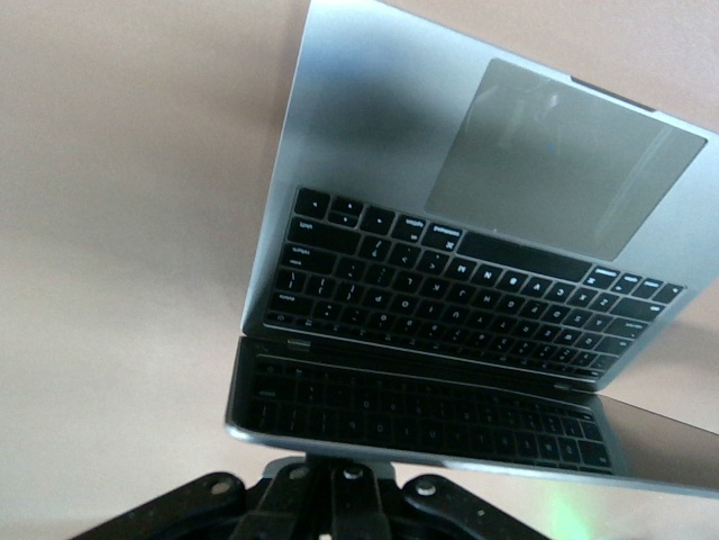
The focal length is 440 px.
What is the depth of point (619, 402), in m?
0.372
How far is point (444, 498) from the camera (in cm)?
10.5
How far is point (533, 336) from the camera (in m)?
0.318
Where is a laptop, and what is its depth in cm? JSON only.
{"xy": [480, 219], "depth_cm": 25.2}
